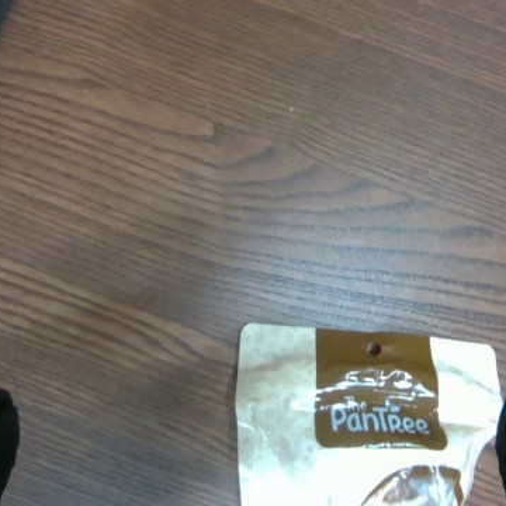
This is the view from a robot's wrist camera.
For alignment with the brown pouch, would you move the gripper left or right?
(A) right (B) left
(A)

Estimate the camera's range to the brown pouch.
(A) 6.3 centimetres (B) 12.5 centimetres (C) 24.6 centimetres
(C)

